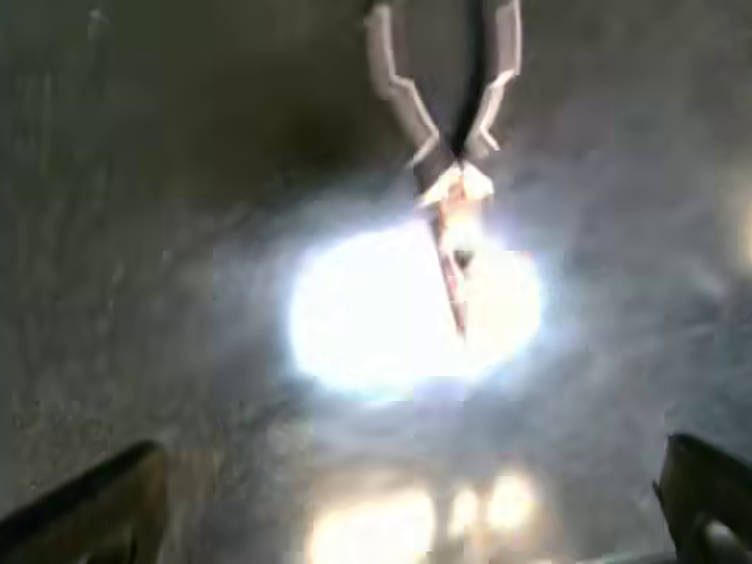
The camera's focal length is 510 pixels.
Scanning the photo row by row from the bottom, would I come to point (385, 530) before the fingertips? Yes.
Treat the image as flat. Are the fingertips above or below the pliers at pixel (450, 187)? The fingertips appear below the pliers at pixel (450, 187) in the image.
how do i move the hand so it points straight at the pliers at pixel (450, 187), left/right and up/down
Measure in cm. 1.1 centimetres right and 1.5 centimetres up, then it's aligned.
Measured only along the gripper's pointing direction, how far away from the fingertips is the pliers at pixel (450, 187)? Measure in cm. Approx. 14.2 centimetres.
